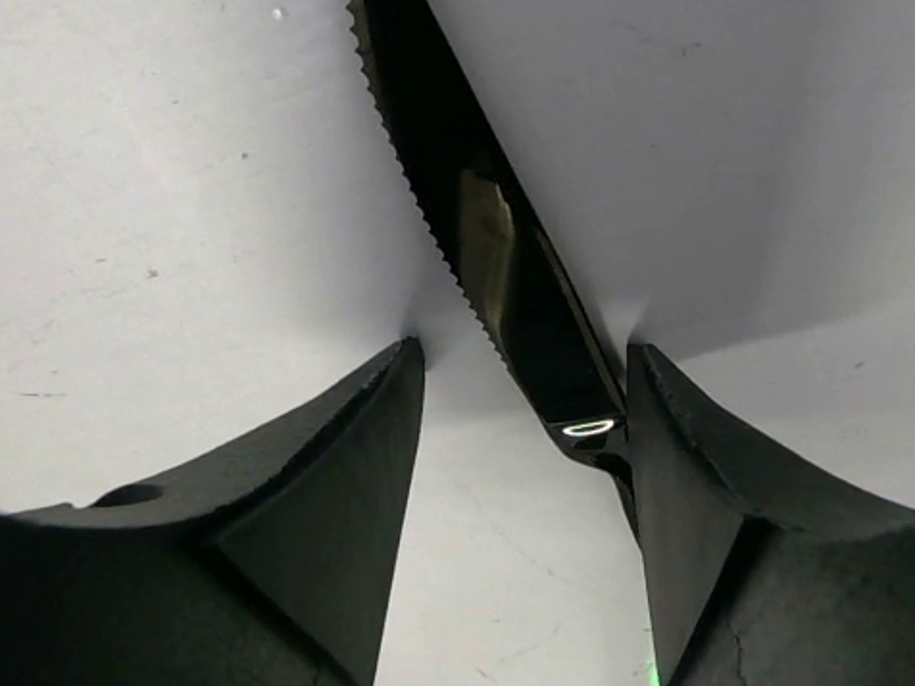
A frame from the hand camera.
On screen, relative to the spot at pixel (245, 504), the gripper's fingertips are higher.
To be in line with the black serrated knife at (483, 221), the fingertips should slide 0.005 m to the left.
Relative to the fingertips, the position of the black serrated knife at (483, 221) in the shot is higher.
